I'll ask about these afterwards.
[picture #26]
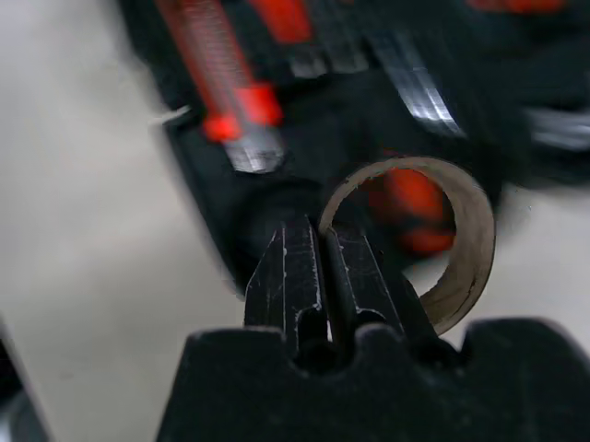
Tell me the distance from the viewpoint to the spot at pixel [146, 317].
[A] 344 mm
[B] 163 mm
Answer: B
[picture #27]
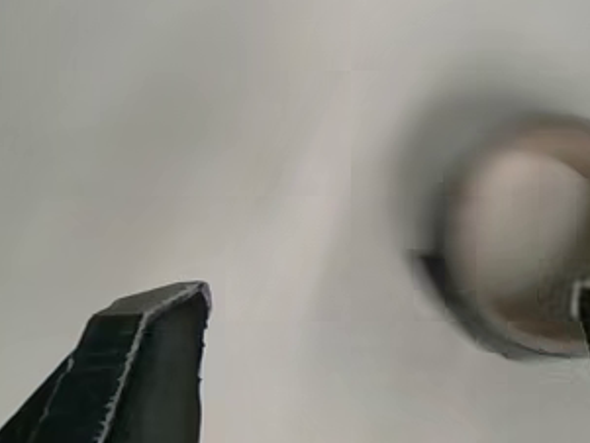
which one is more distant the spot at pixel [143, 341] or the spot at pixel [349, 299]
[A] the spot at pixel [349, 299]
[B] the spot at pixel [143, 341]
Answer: A
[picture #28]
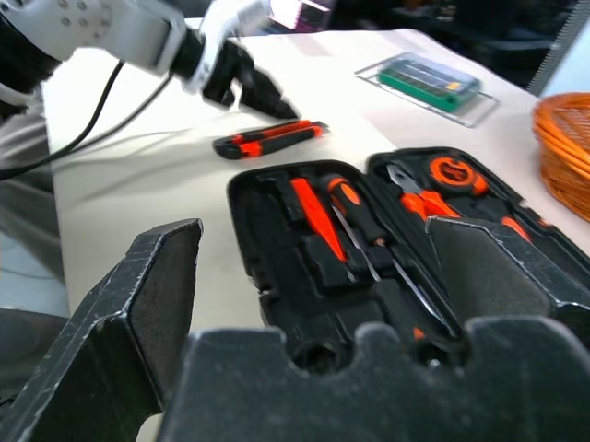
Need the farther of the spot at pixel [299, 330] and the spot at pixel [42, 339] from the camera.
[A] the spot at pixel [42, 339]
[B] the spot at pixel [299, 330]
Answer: A
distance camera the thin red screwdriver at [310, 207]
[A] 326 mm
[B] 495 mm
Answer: A
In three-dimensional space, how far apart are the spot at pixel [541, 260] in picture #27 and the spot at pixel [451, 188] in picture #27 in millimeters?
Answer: 25 mm
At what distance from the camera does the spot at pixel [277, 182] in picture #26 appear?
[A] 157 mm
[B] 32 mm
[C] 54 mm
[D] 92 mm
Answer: A
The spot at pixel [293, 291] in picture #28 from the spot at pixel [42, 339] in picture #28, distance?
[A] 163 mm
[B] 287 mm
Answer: B
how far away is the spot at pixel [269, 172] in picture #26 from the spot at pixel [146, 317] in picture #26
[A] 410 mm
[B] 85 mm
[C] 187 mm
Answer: B
